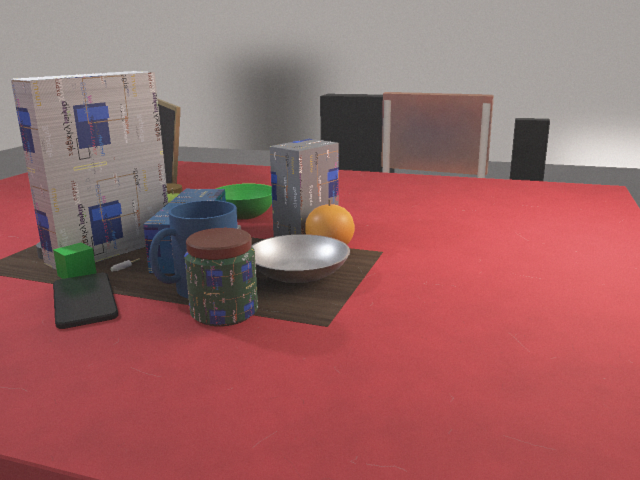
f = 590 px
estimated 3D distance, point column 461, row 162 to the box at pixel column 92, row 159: 165.7 cm.
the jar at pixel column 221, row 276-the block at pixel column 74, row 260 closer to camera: The jar.
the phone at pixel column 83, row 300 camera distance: 75.6 cm.
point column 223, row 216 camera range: 74.8 cm.
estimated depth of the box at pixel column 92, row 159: 86.6 cm.
